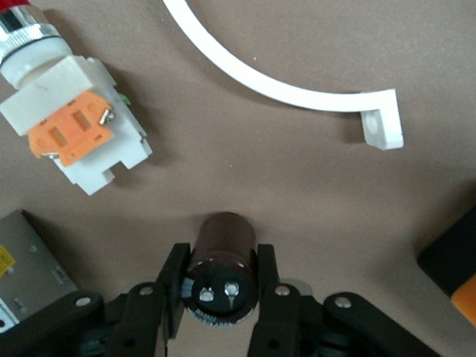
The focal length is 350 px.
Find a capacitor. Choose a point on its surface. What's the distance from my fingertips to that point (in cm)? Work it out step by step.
Where the fingertips would meet: at (222, 277), depth ~ 16.4 cm
Capacitor: at (221, 264), depth ~ 12.5 cm
Ahead = object depth - fingertip depth = 12.5 - 16.4 = -3.9 cm
Right of the fingertips ~ 0.2 cm
Down from the fingertips ~ -1.9 cm
Distance = sqrt(ahead**2 + right**2 + down**2) = sqrt((-3.9)**2 + 0.2**2 + (-1.9)**2) = 4.3 cm
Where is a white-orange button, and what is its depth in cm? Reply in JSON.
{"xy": [63, 121], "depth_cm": 13.1}
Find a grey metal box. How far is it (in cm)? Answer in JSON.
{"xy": [0, 284], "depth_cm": 13.8}
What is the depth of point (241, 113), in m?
0.161
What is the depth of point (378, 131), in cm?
14.2
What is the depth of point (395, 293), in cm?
18.2
